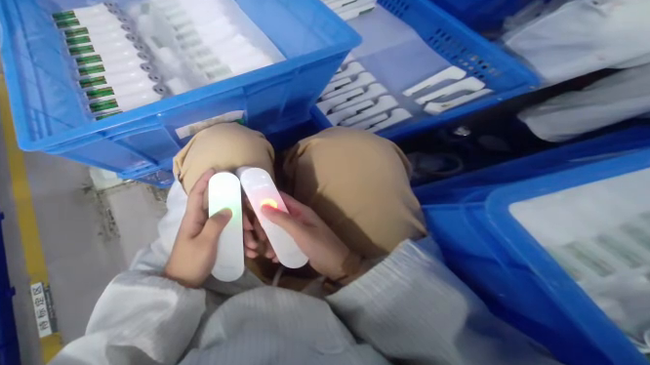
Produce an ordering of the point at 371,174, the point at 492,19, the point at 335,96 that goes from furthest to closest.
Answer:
the point at 492,19 > the point at 335,96 > the point at 371,174

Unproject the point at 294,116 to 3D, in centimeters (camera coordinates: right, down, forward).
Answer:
(-4.7, -15.8, 58.5)

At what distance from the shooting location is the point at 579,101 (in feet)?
2.918

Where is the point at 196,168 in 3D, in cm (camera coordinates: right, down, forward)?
(-16.1, -1.6, 39.0)

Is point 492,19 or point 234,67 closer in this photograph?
point 234,67

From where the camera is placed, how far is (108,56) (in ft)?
1.410

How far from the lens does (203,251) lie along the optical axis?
0.311 meters

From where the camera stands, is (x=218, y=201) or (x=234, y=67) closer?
(x=218, y=201)

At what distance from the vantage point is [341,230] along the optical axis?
0.411m

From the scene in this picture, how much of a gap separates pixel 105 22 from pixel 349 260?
26.14 inches

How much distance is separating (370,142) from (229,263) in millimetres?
259

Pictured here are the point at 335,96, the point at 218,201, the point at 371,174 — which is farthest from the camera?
the point at 335,96

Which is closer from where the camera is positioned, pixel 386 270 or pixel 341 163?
pixel 386 270

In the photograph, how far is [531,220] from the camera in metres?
0.540

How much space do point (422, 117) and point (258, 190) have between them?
0.508 m

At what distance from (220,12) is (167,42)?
0.136m

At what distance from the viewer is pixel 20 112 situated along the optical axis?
24.1 cm

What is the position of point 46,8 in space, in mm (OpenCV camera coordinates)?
(-545, -461, 395)

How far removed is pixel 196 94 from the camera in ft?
0.943

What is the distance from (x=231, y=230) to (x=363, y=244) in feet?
0.477

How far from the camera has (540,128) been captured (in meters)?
0.847

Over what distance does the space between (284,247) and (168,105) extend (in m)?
0.234

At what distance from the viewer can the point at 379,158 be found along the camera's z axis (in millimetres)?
433
